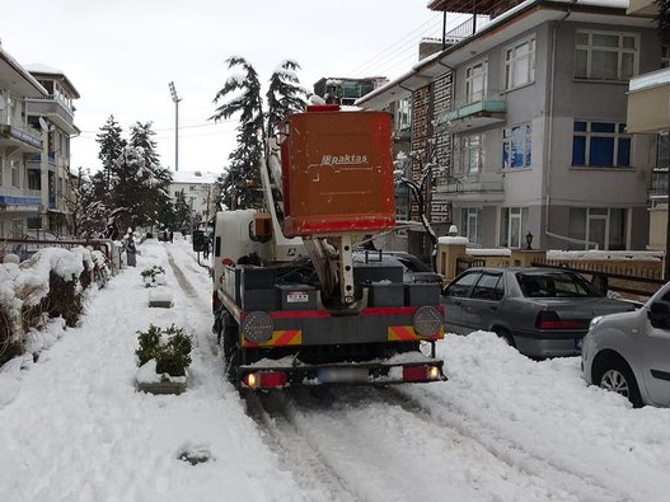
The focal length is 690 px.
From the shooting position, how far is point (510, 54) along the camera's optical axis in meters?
26.3

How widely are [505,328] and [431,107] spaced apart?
25.2 m

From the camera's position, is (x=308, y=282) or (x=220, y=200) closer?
(x=308, y=282)

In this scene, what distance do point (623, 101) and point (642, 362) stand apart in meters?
19.7

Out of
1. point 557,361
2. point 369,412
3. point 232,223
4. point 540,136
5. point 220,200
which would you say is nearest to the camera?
point 369,412

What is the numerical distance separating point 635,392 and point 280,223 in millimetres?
4573

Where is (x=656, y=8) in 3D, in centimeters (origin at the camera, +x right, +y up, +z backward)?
(807, 610, -1774)

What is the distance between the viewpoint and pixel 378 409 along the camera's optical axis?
7.46m

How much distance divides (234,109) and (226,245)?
2264 cm

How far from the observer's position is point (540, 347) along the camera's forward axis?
965 centimetres

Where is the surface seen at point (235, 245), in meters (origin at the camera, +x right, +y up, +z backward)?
(-1.65, 0.08, -11.36)

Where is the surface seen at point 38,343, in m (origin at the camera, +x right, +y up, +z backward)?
(-4.14, -1.30, -9.40)

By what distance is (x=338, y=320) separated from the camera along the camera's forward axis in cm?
750

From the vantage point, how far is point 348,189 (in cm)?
718

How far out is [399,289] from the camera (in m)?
7.74

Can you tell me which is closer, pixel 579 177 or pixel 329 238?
pixel 329 238

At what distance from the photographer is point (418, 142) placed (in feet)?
118

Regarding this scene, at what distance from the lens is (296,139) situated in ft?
23.4

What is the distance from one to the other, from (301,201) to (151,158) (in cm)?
7051

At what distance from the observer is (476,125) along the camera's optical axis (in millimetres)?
28176

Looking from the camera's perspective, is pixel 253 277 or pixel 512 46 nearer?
pixel 253 277

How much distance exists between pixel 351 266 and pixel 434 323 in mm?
1143

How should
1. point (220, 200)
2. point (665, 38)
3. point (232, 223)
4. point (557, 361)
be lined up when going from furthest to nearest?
point (220, 200) > point (665, 38) > point (232, 223) > point (557, 361)
